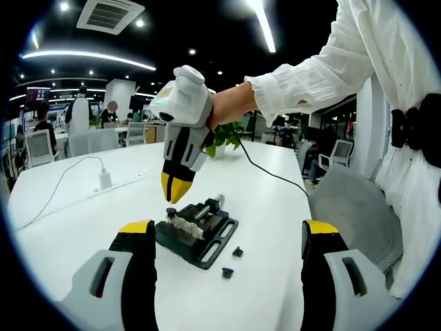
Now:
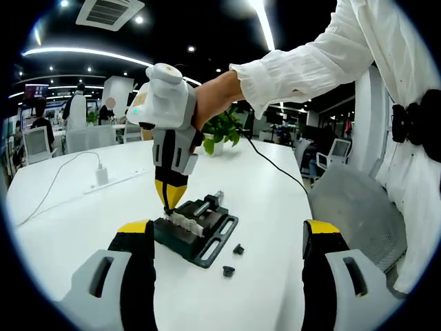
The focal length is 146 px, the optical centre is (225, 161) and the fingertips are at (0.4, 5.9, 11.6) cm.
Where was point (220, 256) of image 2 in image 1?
[220, 258]
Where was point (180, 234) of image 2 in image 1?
[181, 237]
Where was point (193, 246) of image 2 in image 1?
[193, 248]
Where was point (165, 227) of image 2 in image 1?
[166, 230]
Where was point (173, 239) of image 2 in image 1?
[174, 242]
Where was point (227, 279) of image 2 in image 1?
[226, 281]
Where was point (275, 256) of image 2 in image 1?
[275, 258]
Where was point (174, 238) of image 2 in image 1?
[175, 240]
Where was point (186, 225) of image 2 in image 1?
[187, 228]
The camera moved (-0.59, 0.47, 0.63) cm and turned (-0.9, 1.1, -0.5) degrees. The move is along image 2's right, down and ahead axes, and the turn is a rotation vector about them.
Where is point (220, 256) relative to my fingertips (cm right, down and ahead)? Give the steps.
Same point in image 1: (220, 258)
Lens distortion: too large to triangulate
Depth by eye: about 20.6 cm
Right of the camera: about -0.7 cm
Down from the camera: about 16.1 cm
From the fingertips = (right, down, depth) - fingertips = (-0.7, 16.1, 20.6) - (0.4, 5.9, 11.6) = (-1.1, 10.2, 9.0) cm
Between the fingers? no
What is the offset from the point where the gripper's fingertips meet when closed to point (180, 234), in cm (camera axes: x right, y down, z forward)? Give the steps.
Same point in image 1: (181, 237)
Lens distortion: too large to triangulate
Depth by eye: about 19.3 cm
Right of the camera: about -6.8 cm
Down from the camera: about 11.2 cm
From the fingertips = (right, down, depth) - fingertips = (-6.8, 11.2, 19.3) - (0.4, 5.9, 11.6) = (-7.2, 5.3, 7.7) cm
Between the fingers? no
